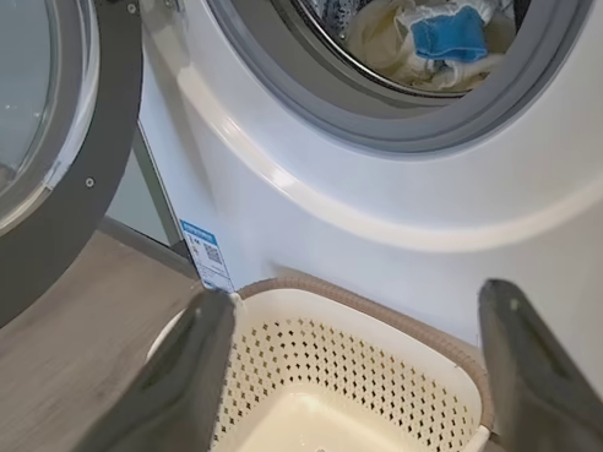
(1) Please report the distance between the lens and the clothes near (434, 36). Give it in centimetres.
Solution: Approximately 53.3 centimetres
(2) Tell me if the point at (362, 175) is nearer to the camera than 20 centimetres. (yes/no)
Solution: No
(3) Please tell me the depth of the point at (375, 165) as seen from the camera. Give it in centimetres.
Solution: Approximately 48.1 centimetres
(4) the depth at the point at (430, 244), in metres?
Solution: Approximately 0.467 metres
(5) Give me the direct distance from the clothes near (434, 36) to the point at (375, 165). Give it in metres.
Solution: Approximately 0.147 metres
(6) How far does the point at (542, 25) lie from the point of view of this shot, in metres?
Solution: Approximately 0.318 metres
